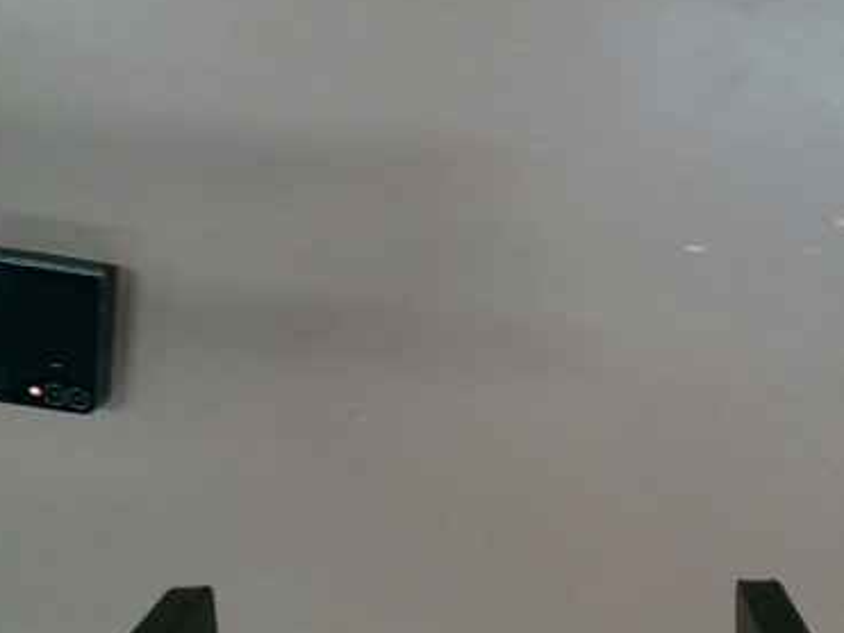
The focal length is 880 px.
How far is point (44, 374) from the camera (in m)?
0.471
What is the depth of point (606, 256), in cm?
47.1
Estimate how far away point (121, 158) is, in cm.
46.3
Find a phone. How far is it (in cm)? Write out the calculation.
Location: (44, 331)
Edges: (34, 405), (46, 253)
Apparent size = √((46 - 34)² + (405 - 253)²) = 152 px
Physical size ≈ 8.4 cm
Distance = focal length × physical size / apparent size = 880 × 8.4 / 152 = 48.6 cm
